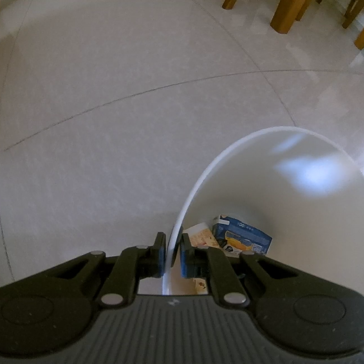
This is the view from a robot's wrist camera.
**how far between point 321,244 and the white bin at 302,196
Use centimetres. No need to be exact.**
8 centimetres

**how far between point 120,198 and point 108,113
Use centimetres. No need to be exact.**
20 centimetres

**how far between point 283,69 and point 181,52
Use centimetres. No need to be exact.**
33 centimetres

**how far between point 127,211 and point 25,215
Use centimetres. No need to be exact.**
25 centimetres

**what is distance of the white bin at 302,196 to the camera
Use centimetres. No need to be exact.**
25 centimetres

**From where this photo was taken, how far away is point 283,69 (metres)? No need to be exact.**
0.56 metres

